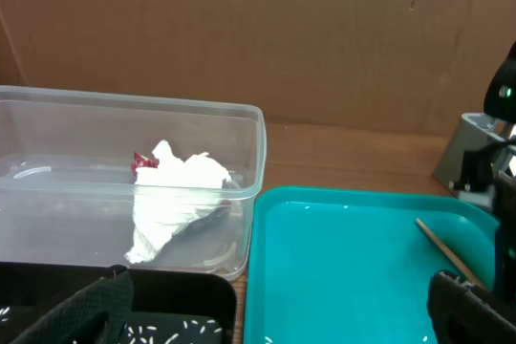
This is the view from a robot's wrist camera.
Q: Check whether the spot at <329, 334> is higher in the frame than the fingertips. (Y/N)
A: N
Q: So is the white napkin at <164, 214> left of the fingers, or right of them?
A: left
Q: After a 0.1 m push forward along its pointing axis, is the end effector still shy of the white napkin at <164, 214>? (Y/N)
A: Y
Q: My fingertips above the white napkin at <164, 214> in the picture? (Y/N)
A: N
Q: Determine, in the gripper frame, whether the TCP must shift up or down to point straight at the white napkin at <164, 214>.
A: down
